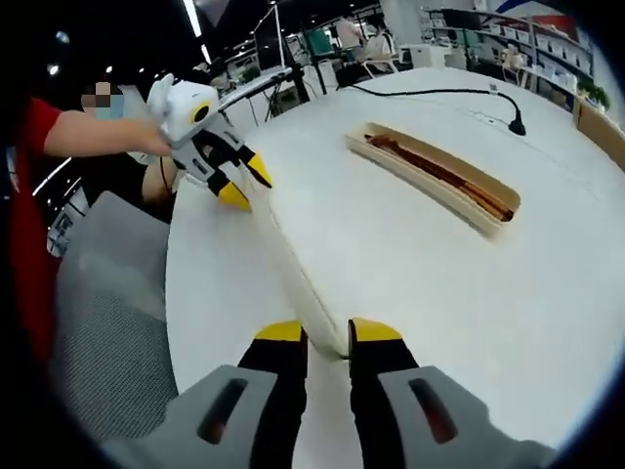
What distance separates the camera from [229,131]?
0.236 m

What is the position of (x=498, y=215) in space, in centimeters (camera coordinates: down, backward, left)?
(-1.2, -13.4, -15.8)

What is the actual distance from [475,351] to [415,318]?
0.177 ft

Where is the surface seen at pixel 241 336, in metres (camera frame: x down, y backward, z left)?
(0.092, -0.150, 0.068)

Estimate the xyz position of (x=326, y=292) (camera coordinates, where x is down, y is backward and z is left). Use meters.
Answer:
(0.050, -0.158, -0.004)

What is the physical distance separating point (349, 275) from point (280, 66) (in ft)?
2.094

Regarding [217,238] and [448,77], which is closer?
[217,238]

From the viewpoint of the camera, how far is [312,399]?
105 mm

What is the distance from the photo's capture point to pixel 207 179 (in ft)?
0.699

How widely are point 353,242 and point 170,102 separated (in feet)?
0.775

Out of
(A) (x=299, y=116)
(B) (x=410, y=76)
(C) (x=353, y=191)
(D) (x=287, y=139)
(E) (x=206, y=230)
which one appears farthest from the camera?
(B) (x=410, y=76)

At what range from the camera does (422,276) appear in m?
0.141

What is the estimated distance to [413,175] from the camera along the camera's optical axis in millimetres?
196

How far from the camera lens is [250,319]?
16.0 cm

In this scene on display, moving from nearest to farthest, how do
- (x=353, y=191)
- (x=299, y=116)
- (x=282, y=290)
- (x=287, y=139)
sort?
(x=282, y=290) → (x=353, y=191) → (x=287, y=139) → (x=299, y=116)

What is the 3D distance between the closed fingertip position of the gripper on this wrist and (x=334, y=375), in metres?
0.046

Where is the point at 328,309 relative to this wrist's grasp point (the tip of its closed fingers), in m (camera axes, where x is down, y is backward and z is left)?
(0.006, -0.021, 0.006)

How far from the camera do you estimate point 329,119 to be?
390 mm

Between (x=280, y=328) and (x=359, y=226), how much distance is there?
0.125 m

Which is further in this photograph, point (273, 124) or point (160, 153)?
point (273, 124)

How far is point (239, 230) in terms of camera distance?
0.793 feet

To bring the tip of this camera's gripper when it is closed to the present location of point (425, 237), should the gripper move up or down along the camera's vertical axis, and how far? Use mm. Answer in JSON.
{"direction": "up", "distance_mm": 48}

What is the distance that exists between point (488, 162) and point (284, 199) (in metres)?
0.271

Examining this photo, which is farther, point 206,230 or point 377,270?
point 206,230

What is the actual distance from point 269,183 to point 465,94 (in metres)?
0.534

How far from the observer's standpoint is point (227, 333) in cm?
15.5

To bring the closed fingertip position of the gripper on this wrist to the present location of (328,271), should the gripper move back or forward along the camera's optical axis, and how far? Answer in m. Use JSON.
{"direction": "forward", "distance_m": 0.042}
